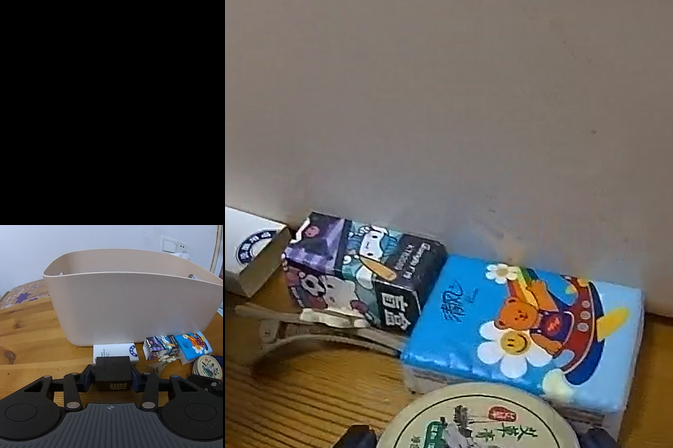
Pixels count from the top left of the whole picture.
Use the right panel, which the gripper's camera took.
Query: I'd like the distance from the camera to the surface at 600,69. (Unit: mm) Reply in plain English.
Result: Along the camera's viewing axis, the surface at 600,69 is 141 millimeters out.
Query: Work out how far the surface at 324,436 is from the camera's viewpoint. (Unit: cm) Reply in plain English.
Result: Relative to the camera, the surface at 324,436 sits at a depth of 16.8 centimeters.
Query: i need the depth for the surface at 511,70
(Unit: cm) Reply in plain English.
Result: Measured from the camera, the surface at 511,70 is 15.0 centimeters away.
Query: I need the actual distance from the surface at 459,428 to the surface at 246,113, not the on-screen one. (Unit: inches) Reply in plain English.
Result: As the crow flies, the surface at 459,428 to the surface at 246,113 is 5.0 inches.
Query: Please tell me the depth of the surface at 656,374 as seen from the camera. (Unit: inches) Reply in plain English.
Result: The distance between the lens and the surface at 656,374 is 7.2 inches.
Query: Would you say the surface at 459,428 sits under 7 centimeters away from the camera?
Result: Nope.
